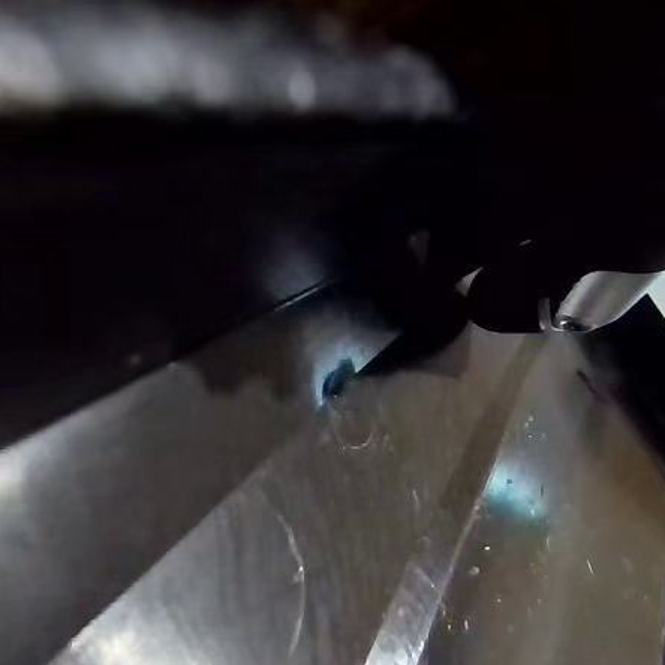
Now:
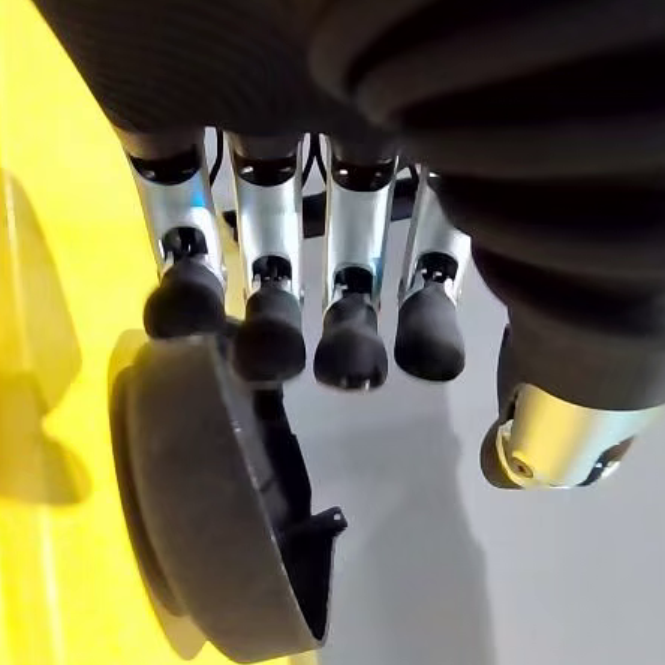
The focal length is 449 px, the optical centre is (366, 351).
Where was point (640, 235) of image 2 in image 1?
on the gripper
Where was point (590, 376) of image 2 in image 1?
on the gripper
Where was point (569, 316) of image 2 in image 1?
on the gripper
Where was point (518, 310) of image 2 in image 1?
on the gripper
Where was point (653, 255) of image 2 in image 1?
on the gripper
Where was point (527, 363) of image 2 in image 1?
on the gripper
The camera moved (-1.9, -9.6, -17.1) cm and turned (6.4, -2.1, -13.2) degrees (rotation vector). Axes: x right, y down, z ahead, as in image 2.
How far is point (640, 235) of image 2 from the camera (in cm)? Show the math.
Match in image 1: it moves with the camera, so can't triangulate
Depth by eye ≈ 5.1 cm
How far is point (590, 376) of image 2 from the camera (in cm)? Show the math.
Match in image 1: it moves with the camera, so can't triangulate
Depth by eye ≈ 7.5 cm
